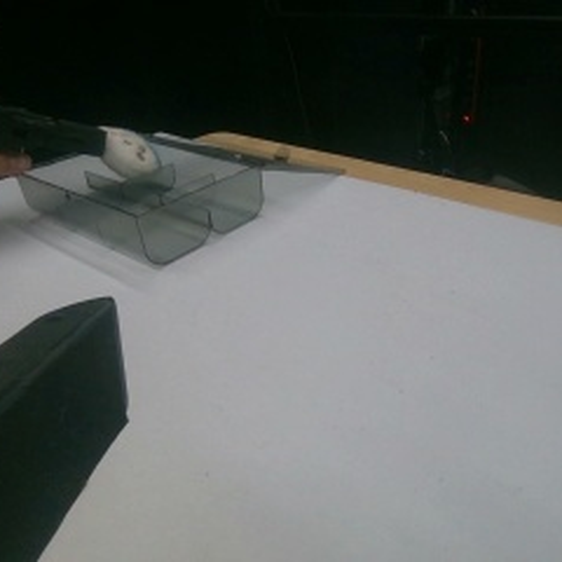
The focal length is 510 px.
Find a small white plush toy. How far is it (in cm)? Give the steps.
Location: (129, 158)
Opposite edges: (104, 152), (153, 152)
Size in the image = 153 − 104 = 49 px
Real size ≈ 4.3 cm
Distance from the camera = focal length × real size ÷ size in the image = 510 × 4.3 ÷ 49 = 44.8 cm
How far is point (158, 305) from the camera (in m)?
0.329
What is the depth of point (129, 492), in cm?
20.9
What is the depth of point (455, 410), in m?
0.240
